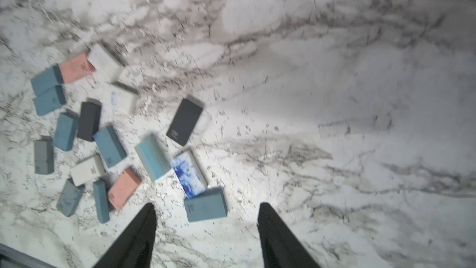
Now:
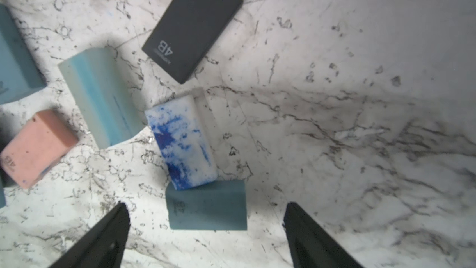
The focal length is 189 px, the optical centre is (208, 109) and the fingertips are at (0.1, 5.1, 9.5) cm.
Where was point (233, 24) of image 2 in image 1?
[201, 117]
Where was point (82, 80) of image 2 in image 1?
[143, 151]
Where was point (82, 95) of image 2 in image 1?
[144, 158]
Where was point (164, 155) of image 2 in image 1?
[180, 180]
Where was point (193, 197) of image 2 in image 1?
[197, 201]
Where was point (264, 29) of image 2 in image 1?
[214, 116]
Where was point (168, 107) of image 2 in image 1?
[179, 157]
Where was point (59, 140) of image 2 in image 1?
[134, 181]
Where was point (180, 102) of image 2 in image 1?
[184, 154]
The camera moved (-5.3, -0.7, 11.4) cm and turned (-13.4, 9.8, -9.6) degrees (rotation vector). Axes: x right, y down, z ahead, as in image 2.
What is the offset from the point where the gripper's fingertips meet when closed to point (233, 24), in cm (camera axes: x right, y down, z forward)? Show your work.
Match in image 1: (201, 117)
Lens distortion: small
Without the rotation = (201, 117) rotated by (13.4, -9.8, 9.6) degrees = (170, 68)
Parallax in x = 170 - 233 = -63 px
Pixels from centre = 170 - 208 = -38 px
Depth = (focal length · move right - pixels from centre · move ahead) / parallax = (189 · (-5.3) - (-38) · 11.4) / (-63) = (-1001.7 - (-433.2)) / (-63) = -568.5 / (-63) = 9.0 cm
Right of the camera ≈ 1.2 cm
Down from the camera ≈ -3.8 cm
Offset = (right, down, depth) - fingertips = (1.2, -3.8, 9.0) - (0.1, 5.1, 9.5) = (1.1, -8.9, -0.5) cm
Would closing now pinch that exact spot? no
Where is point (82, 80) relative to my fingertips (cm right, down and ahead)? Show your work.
Match in image 1: (143, 151)
Lens distortion: small
Without the rotation = (143, 151) rotated by (13.4, -9.8, 9.6) degrees = (103, 93)
Parallax in x = 103 - 82 = 21 px
Pixels from centre = 103 - 208 = -105 px
Depth = (focal length · move right - pixels from centre · move ahead) / parallax = (189 · (-5.3) - (-105) · 11.4) / 21 = (-1001.7 - (-1197)) / 21 = 195.3 / 21 = 9.3 cm
Right of the camera ≈ -6.2 cm
Down from the camera ≈ -1.3 cm
Offset = (right, down, depth) - fingertips = (-6.2, -1.3, 9.3) - (0.1, 5.1, 9.5) = (-6.3, -6.4, -0.2) cm
Would closing now pinch that exact spot? no
